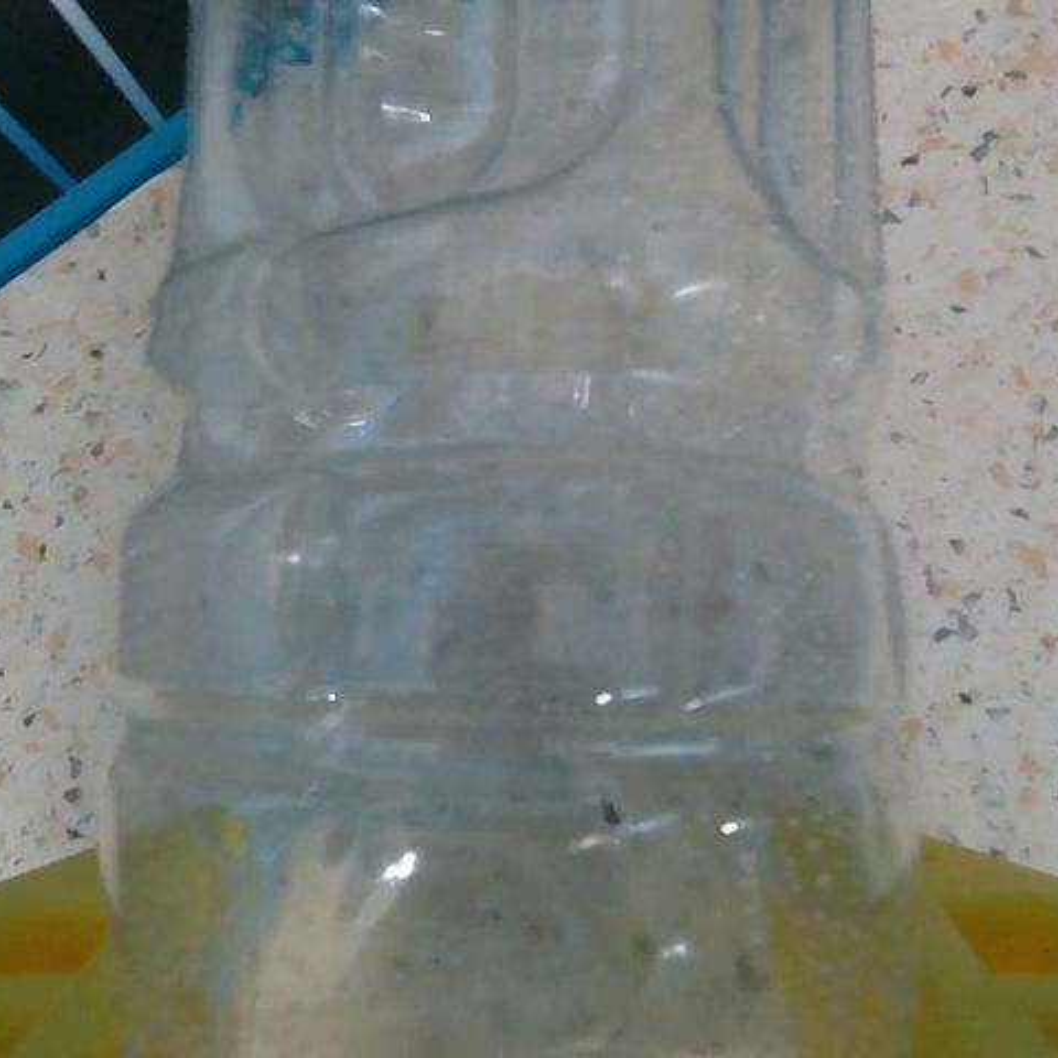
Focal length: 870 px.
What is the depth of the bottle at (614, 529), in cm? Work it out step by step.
Actual size ≈ 9.7 cm
Opposite edges: (131, 529), (882, 529)
Size in the image = 882 − 131 = 751 px
Distance from the camera = focal length × actual size / size in the image = 870 × 9.7 / 751 = 11.2 cm
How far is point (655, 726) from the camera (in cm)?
10.0
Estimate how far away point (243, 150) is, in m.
0.12
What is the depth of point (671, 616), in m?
0.10
